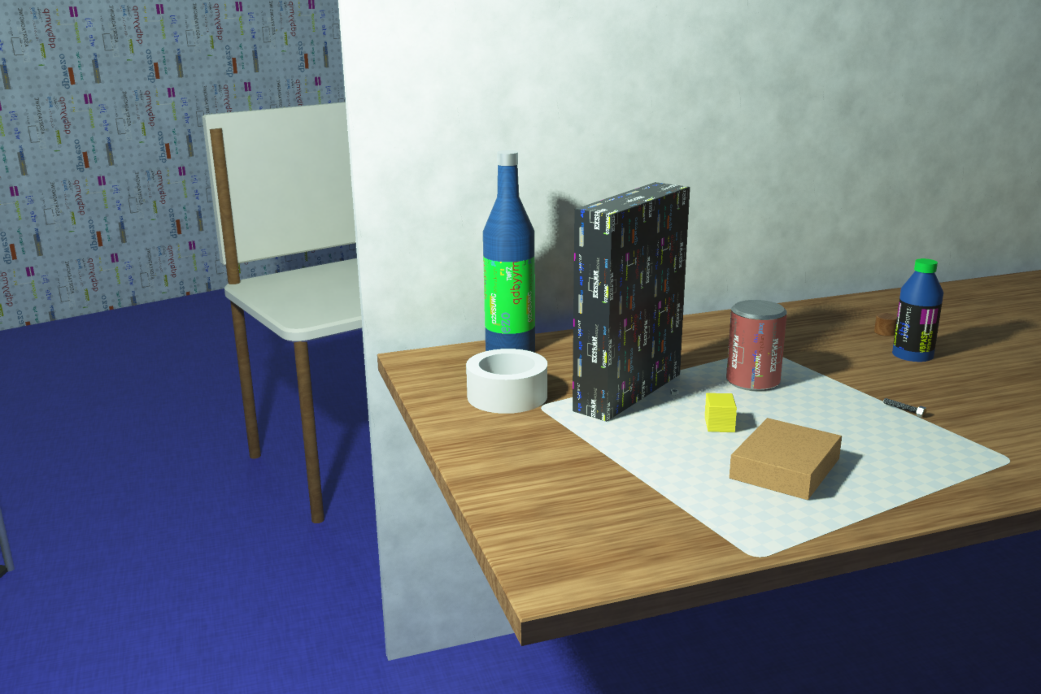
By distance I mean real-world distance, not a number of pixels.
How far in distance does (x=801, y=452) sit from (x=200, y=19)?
3.027 metres

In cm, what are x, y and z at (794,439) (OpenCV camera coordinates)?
(31.8, 10.7, 113.2)

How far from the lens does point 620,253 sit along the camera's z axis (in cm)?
118.7

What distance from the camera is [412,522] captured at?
65.18 inches

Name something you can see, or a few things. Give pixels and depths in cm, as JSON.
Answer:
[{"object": "cylinder", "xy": [886, 324], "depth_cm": 152.5}, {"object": "bolt", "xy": [918, 410], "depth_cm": 125.3}]

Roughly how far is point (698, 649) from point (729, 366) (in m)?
0.659

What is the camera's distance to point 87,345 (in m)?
3.213

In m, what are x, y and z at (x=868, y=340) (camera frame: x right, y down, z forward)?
(0.540, -0.011, 1.516)

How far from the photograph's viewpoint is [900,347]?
143.9cm

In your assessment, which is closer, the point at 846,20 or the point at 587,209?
the point at 587,209

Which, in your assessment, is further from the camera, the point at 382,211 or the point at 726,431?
the point at 382,211

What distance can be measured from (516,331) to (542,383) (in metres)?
0.168

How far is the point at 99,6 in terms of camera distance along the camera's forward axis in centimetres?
324.2

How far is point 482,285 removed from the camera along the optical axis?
5.077ft

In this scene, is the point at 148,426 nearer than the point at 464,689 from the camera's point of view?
No

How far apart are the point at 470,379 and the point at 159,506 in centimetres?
126.1

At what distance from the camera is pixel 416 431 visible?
124.7cm

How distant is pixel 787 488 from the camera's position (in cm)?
107.2
